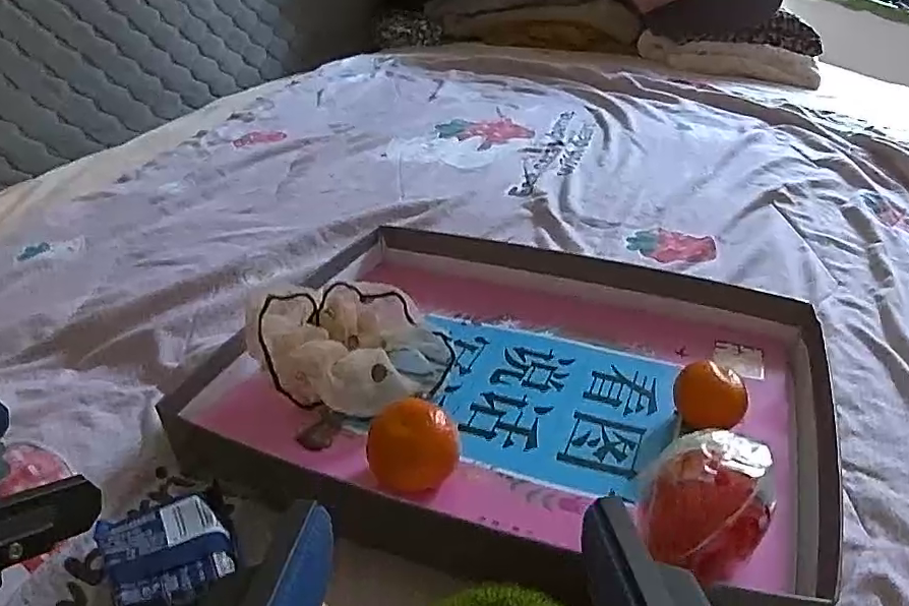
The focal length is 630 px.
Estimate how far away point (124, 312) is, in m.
0.390
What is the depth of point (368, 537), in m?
0.245
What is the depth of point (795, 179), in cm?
56.6
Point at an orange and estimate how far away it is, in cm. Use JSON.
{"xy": [414, 447], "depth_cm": 25.4}
